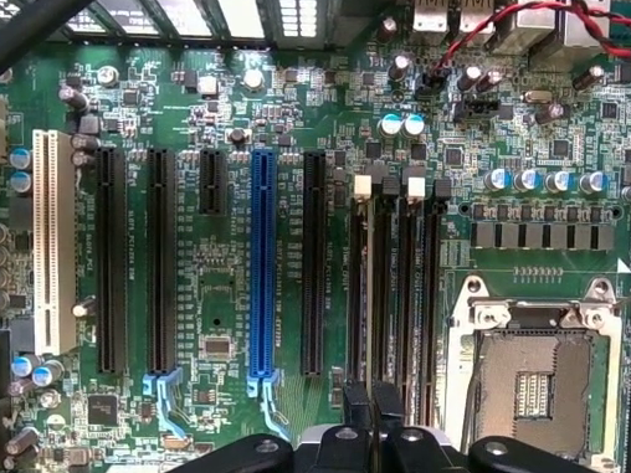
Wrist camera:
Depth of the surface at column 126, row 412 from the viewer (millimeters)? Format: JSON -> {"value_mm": 203}
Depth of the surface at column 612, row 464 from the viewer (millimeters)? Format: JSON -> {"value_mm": 204}
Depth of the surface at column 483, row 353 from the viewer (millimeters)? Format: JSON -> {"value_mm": 203}
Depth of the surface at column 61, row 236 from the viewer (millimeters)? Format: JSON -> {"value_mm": 191}
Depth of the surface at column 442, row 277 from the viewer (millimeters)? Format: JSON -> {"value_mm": 205}
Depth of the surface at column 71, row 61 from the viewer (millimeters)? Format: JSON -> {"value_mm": 202}
